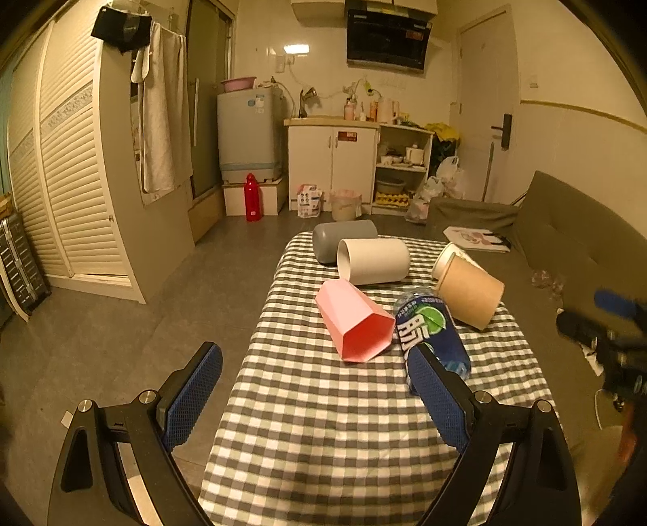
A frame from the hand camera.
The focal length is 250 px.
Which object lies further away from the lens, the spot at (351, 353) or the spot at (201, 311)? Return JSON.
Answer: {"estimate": "spot at (201, 311)"}
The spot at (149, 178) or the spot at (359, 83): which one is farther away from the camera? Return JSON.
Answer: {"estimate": "spot at (359, 83)"}
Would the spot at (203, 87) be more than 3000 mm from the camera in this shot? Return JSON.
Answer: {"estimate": false}
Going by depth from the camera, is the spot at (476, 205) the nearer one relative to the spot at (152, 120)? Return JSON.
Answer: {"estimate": false}
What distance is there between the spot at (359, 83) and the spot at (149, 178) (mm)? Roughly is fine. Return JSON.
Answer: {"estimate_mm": 1934}
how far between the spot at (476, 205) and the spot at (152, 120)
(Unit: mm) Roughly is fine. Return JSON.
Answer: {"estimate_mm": 1692}
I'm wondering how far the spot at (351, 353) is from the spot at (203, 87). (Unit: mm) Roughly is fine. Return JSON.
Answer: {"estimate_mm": 1977}
